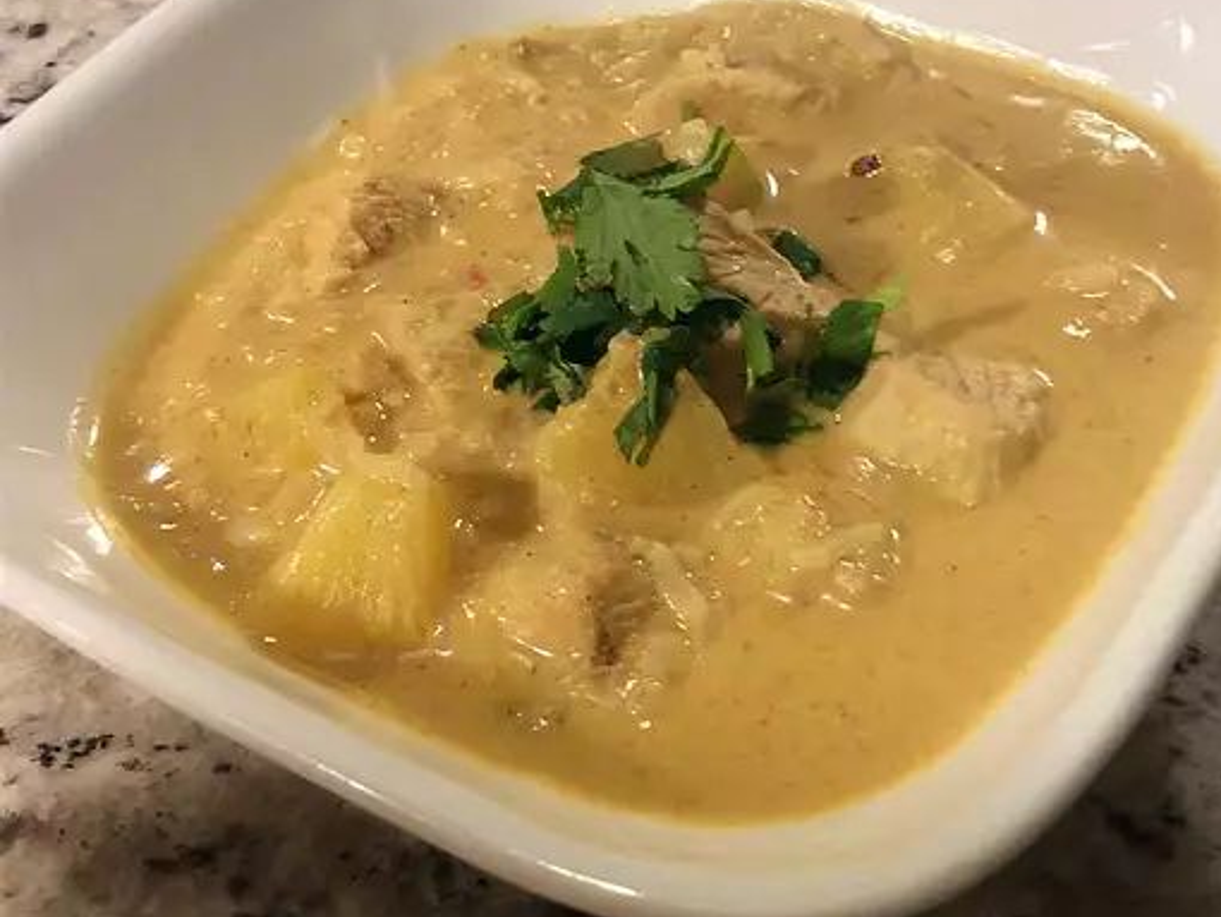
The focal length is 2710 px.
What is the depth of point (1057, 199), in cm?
32.6
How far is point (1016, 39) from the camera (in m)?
0.348
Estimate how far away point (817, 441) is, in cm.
28.7
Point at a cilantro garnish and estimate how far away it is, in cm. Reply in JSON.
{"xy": [664, 302], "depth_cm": 28.5}
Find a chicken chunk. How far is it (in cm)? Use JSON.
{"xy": [587, 616], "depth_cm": 26.5}
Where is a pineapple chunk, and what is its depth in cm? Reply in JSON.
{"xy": [671, 458], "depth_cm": 28.0}
